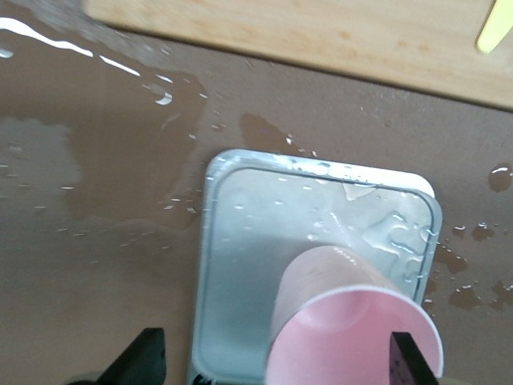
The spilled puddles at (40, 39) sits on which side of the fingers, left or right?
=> left
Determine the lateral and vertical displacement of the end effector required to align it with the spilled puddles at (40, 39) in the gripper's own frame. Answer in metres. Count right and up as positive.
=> [-0.149, 0.158]
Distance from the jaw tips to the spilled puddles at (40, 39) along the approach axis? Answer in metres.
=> 0.082
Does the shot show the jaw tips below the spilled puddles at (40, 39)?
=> yes
